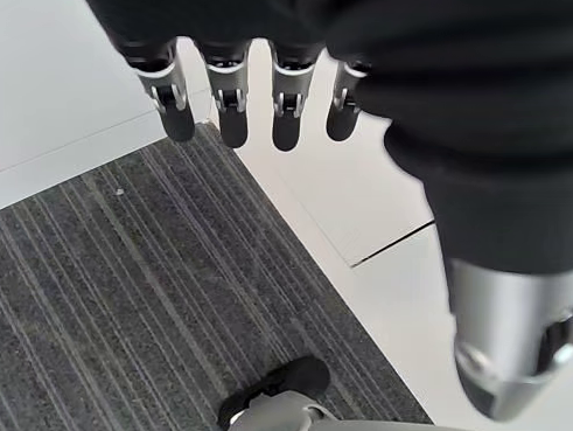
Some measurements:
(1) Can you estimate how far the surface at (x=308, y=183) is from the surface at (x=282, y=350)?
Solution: 29.6 cm.
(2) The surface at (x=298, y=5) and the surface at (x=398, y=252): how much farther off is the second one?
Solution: 42.8 cm.
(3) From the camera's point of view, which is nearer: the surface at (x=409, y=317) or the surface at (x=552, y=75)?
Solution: The surface at (x=552, y=75).
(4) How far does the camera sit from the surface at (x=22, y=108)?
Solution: 48.6 cm.
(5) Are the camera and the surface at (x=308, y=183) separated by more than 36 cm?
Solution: Yes.
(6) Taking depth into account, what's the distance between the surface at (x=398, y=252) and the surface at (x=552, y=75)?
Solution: 46.8 cm.
